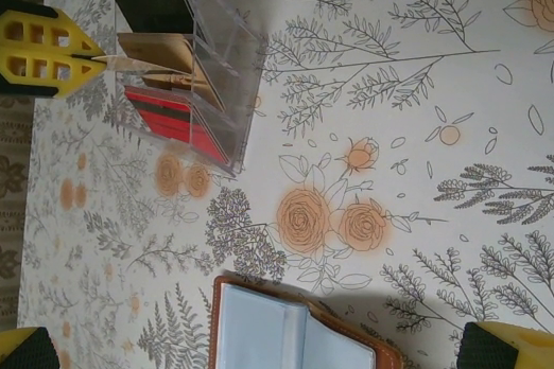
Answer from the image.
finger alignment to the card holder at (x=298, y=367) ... 26mm right, 124mm down
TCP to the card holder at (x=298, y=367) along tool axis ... 103mm
